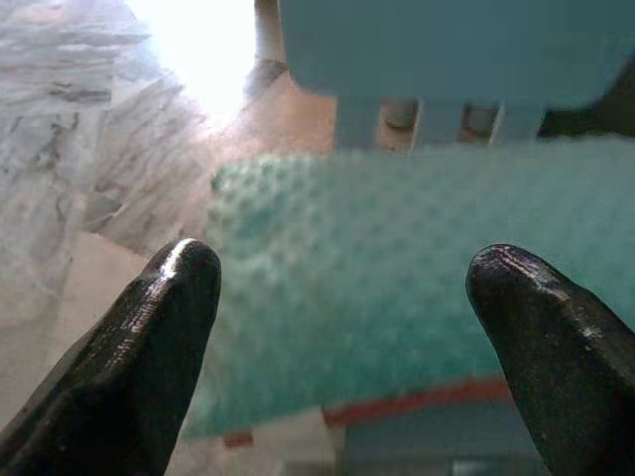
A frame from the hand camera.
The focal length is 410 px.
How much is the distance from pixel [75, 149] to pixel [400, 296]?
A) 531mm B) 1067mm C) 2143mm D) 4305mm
B
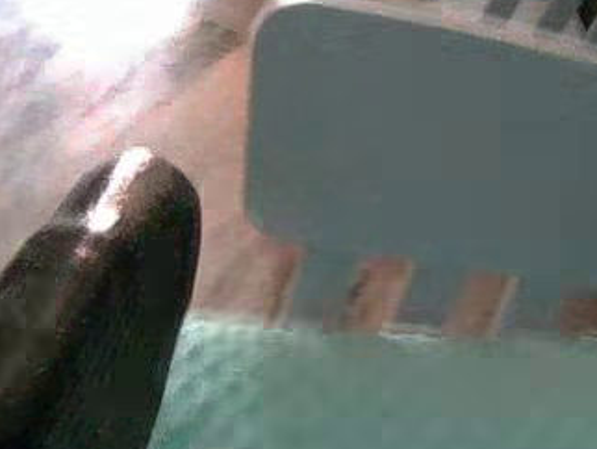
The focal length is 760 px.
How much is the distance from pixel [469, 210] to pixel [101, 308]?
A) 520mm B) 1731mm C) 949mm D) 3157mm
A
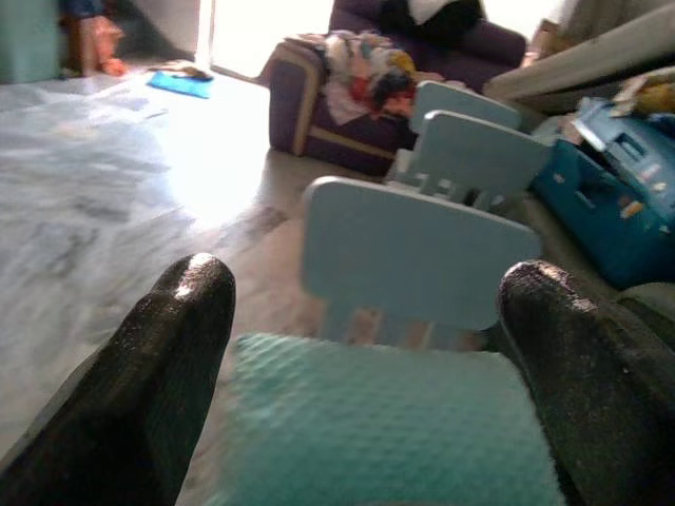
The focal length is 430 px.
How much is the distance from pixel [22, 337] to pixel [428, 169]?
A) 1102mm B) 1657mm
A
